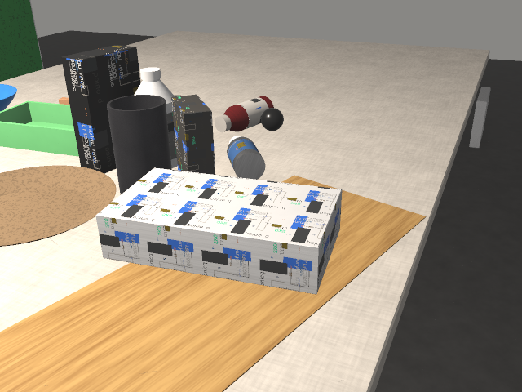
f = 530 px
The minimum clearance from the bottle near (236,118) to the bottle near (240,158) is 4 in.
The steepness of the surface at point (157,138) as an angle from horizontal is 90°.
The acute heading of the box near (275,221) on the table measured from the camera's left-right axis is 17°.
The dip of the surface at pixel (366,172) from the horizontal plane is 0°.
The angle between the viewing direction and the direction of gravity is 64°.
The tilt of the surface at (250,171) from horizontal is 90°.
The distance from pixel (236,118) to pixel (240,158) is 8 in.
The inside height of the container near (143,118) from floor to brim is 5 in.
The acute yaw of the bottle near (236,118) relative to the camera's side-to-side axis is 50°.
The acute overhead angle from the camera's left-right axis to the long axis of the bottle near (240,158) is 77°.
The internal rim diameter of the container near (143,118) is 3 in.
